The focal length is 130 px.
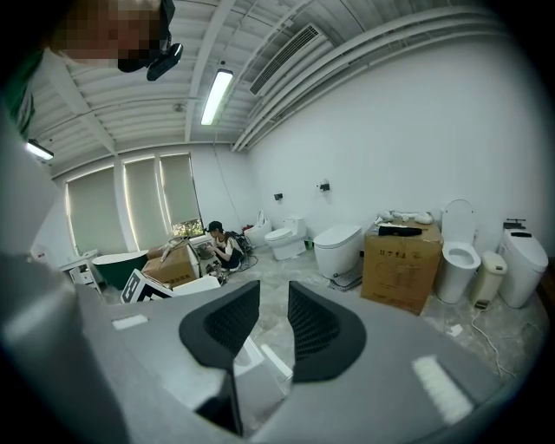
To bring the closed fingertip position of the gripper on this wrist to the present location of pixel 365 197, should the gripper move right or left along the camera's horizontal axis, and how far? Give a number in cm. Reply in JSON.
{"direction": "right", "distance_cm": 115.5}

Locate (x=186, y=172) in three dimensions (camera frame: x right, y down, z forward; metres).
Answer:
(-2.073, -1.029, 2.654)

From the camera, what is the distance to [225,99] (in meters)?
1.64

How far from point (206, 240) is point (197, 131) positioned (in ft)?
8.25

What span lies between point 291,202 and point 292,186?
309mm

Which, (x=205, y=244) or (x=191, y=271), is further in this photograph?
(x=205, y=244)

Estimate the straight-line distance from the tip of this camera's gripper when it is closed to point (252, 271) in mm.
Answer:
1958

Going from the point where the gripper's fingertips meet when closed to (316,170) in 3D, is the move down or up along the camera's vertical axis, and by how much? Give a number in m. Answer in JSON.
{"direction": "up", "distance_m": 0.768}

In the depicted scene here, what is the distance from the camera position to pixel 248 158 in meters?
3.44

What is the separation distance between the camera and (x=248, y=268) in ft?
6.51

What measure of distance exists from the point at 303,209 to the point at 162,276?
2.43 meters

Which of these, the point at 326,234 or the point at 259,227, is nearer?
the point at 326,234

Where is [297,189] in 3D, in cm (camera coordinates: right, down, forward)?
(40.6, -48.6, 235.6)

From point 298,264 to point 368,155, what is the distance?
5.687ft

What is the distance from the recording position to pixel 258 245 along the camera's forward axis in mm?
2813

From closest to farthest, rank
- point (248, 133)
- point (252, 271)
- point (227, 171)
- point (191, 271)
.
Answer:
point (191, 271)
point (252, 271)
point (248, 133)
point (227, 171)

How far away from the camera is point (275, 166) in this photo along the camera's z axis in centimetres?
267.3

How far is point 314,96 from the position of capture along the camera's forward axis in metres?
1.49

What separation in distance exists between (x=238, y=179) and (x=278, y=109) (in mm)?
1975

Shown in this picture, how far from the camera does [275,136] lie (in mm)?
2458

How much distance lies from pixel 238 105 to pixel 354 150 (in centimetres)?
210.1

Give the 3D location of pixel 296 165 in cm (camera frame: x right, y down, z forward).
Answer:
(37.9, -90.7, 223.5)

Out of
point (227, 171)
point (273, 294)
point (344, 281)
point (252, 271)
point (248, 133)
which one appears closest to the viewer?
point (344, 281)

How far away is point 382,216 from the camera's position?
1056 millimetres

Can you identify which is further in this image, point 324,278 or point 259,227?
point 259,227

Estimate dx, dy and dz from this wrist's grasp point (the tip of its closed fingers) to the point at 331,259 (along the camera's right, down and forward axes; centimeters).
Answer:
(60.3, 40.9, 116.4)

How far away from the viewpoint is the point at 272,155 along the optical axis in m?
2.66
